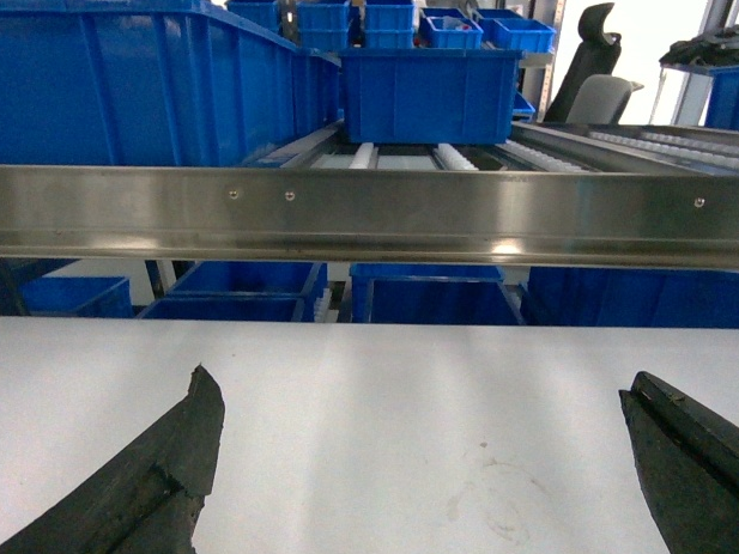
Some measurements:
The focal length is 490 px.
Tell me which of pixel (10, 421) and pixel (92, 527) sits nearer to the lens. Pixel (92, 527).
For this image, determine the depth of pixel (38, 40). Answer in cm. Round it. 46 centimeters.
Any idea how far pixel (492, 342) is from pixel (84, 125) (cm)? Round it. 48 centimeters.
How far would I have to move to get from pixel (10, 421) to pixel (150, 495) in a straight line (cm)? Round it. 47 centimeters.
So how far away from us is pixel (365, 522) in this picture (cm)? Round it. 35 centimeters.
